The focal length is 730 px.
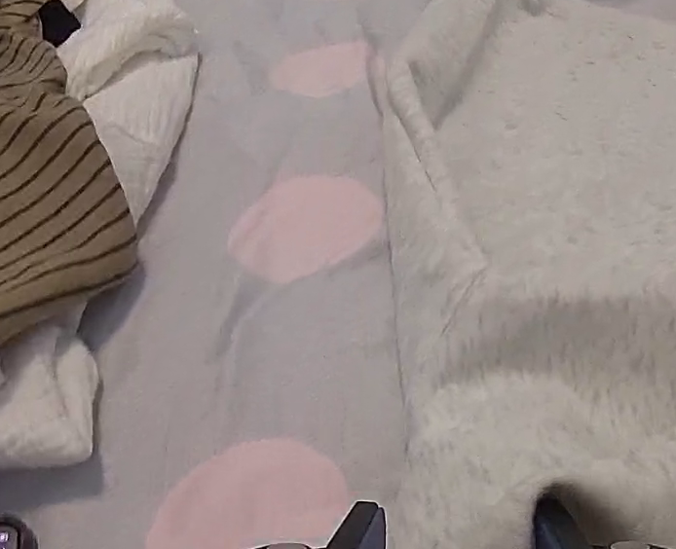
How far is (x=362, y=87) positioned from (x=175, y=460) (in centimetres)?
26.1

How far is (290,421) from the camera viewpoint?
0.267 m

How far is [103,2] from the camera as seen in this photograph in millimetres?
453

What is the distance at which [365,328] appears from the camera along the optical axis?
29.6 cm

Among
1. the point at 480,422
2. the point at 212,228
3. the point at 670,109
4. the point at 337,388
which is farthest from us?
the point at 670,109

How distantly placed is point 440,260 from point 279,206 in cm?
10.9

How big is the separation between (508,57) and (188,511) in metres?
0.321

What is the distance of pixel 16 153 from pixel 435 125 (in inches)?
8.17

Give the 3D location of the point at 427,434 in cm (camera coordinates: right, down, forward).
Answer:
(2.8, 5.2, 23.2)

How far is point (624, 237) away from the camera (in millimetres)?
312

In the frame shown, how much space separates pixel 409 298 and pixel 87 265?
0.130 meters

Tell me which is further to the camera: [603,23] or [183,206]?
[603,23]

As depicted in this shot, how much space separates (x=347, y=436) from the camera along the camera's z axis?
0.261m

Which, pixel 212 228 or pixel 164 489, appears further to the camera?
pixel 212 228

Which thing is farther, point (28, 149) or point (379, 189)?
point (379, 189)

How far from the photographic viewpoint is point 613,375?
24.2 centimetres

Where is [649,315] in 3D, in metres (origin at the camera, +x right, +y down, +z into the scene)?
(0.110, 0.014, 0.242)

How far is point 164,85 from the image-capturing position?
0.406 meters

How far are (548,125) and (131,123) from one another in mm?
222

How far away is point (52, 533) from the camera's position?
24.0cm

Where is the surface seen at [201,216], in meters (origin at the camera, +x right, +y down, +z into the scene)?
(-0.067, -0.029, 0.351)

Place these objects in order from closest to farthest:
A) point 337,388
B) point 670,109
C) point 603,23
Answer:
point 337,388, point 670,109, point 603,23

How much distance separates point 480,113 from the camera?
1.262ft
